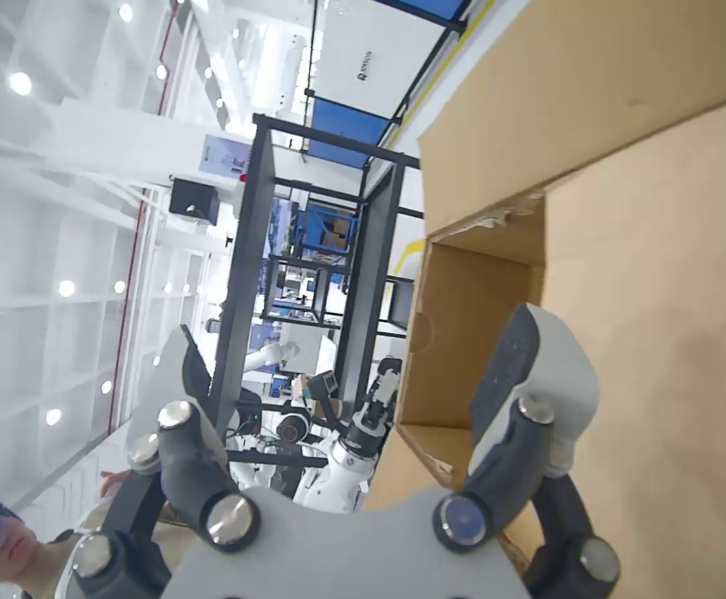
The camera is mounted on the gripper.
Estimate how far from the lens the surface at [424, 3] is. 2086 mm
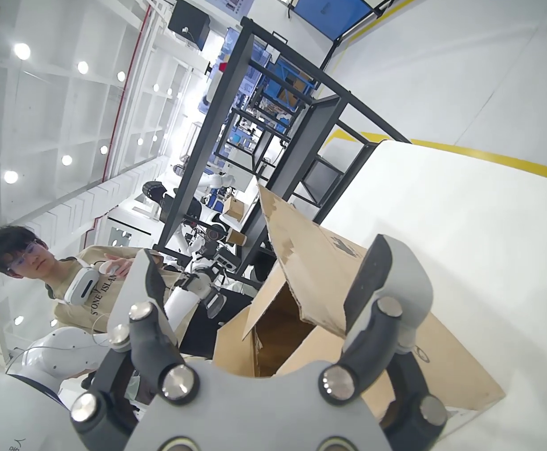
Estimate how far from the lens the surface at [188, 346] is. 858 mm
